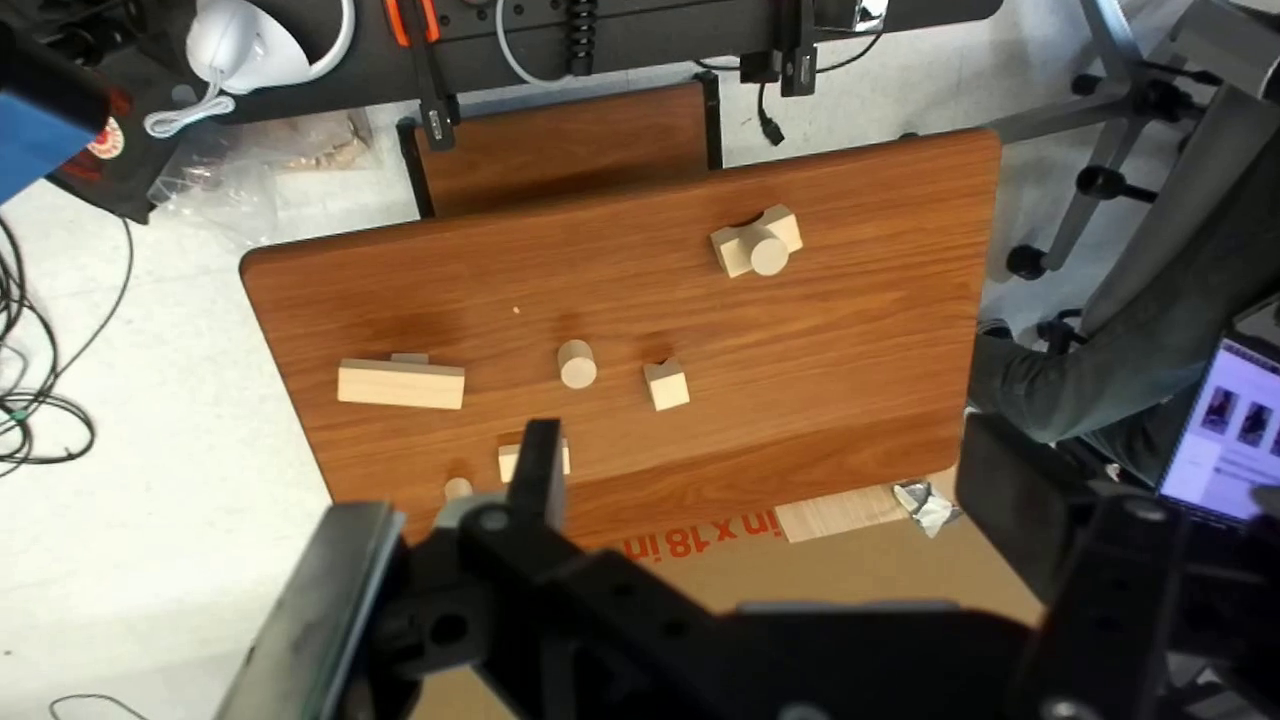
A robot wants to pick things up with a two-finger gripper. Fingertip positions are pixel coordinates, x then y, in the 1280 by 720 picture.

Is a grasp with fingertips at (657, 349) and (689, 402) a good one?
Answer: Yes

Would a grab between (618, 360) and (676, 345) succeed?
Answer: No

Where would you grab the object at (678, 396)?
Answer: [[636, 389], [693, 372]]

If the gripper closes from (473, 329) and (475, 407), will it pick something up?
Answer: No

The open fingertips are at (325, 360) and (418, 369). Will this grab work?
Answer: No

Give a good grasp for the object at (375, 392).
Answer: [[376, 405], [439, 325]]

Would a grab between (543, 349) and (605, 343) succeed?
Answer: Yes

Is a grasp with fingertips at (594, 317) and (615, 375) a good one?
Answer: No

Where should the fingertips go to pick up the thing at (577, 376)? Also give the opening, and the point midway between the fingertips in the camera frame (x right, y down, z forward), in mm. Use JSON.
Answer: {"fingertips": [[546, 364], [604, 352]], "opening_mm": 49, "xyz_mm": [-54, -2, 607]}

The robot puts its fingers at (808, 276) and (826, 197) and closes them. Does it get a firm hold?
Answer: No

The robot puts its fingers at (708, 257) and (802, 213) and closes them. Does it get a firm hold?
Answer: Yes

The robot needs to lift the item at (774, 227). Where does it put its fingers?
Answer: [[746, 196], [767, 281]]

